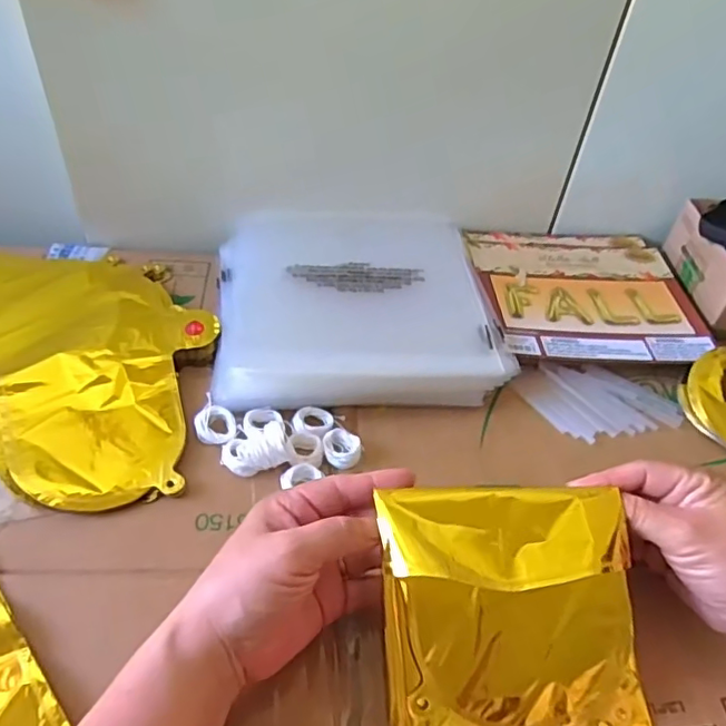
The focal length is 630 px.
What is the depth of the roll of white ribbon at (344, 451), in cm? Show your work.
Endpoints: (341, 427), (341, 470)
Physical size ≈ 3.0 cm
Size in the image = 470 − 427 = 43 px
Depth = focal length × physical size ÷ size in the image = 630 × 3.0 ÷ 43 = 44.0 cm
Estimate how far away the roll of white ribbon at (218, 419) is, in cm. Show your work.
Endpoints: (198, 411), (230, 440)
Physical size ≈ 3.0 cm
Size in the image = √((230 − 198)² + (440 − 411)²) = 43 px
Depth = focal length × physical size ÷ size in the image = 630 × 3.0 ÷ 43 = 44.0 cm
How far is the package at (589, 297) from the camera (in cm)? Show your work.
Endpoints: (464, 233), (714, 346)
Physical size ≈ 25.0 cm
Size in the image = √((714 − 464)² + (346 − 233)²) = 274 px
Depth = focal length × physical size ÷ size in the image = 630 × 25.0 ÷ 274 = 57.5 cm
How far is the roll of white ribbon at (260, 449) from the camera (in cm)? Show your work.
Endpoints: (222, 464), (287, 435)
Physical size ≈ 4.8 cm
Size in the image = √((287 − 222)² + (464 − 435)²) = 71 px
Depth = focal length × physical size ÷ size in the image = 630 × 4.8 ÷ 71 = 42.6 cm
